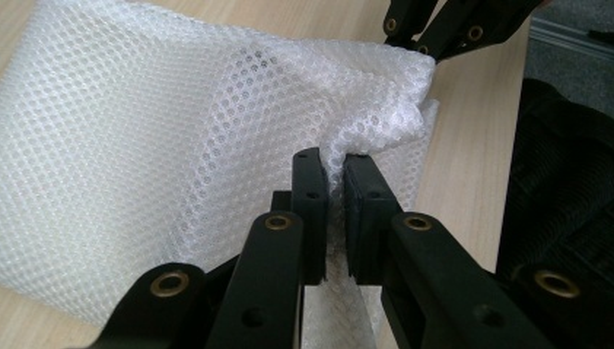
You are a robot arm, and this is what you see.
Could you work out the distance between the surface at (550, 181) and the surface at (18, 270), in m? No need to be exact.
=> 0.27 m
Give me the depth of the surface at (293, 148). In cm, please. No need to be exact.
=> 12 cm
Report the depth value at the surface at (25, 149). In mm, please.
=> 131 mm
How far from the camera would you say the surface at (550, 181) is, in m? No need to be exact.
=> 0.19 m
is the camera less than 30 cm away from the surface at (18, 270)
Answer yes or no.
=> yes
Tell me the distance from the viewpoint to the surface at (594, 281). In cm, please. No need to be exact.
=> 18 cm
